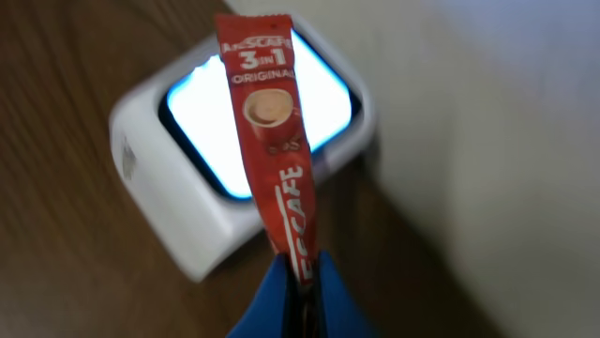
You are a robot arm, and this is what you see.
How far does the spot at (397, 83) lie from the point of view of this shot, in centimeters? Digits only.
18.7
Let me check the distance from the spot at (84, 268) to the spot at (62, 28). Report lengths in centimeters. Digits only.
17.4
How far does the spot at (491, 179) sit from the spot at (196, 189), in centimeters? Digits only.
16.0
